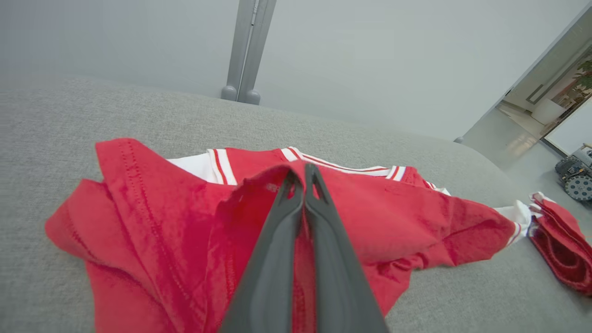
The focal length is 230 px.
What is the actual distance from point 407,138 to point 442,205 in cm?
25.7

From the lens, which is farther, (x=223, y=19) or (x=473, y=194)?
(x=223, y=19)

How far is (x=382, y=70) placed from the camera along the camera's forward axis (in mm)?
662

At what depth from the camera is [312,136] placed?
32.3cm

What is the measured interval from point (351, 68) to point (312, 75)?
0.371 ft

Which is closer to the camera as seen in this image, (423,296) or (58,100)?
(423,296)

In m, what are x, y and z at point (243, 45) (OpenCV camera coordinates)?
(-0.128, -0.274, 0.544)

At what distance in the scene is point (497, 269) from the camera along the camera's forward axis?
0.854 feet

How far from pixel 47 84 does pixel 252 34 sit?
40.4 centimetres

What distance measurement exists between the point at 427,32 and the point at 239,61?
513 millimetres

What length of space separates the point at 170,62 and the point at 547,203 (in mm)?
792

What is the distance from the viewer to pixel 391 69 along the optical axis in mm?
664

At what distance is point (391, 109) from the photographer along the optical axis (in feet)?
2.529

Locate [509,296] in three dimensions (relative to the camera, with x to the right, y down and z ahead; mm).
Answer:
(240, 157, 237)

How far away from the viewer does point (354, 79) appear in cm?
66.3

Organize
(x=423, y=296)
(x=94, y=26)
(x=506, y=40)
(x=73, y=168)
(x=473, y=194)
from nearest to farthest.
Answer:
(x=73, y=168) < (x=423, y=296) < (x=473, y=194) < (x=94, y=26) < (x=506, y=40)

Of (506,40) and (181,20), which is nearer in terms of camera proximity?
(181,20)

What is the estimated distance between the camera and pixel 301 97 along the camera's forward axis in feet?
2.220

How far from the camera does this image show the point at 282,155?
0.817ft

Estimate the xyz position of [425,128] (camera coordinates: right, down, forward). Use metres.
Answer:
(0.510, -0.117, 0.879)

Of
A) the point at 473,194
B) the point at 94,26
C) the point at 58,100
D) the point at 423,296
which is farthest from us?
the point at 94,26

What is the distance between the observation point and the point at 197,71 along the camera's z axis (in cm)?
56.7

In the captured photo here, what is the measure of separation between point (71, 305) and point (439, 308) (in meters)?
0.272
